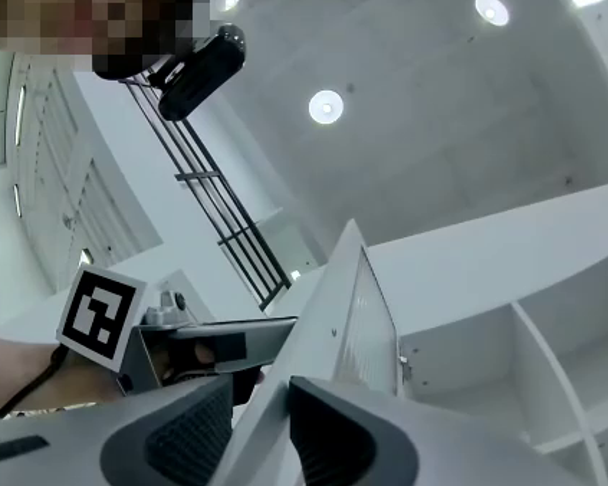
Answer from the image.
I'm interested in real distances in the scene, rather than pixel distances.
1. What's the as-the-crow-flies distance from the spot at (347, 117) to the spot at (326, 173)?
1.14 m
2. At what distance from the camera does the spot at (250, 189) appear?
3.62 m
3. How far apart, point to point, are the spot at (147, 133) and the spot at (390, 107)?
4.11 m
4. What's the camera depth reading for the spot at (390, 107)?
3.90 m
